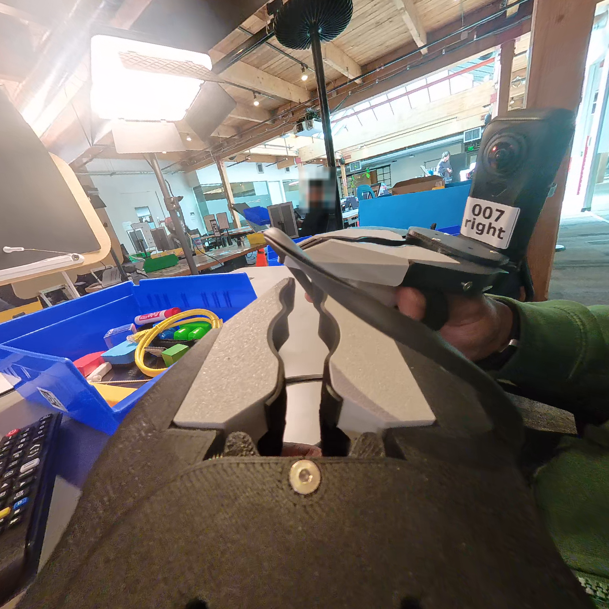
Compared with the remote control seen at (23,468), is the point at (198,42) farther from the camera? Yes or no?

Yes

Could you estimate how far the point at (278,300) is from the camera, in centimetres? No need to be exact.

About 11 cm

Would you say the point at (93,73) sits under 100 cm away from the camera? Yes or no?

Yes

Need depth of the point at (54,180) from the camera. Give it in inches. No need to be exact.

About 20 in

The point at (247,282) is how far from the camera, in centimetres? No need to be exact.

About 35 cm

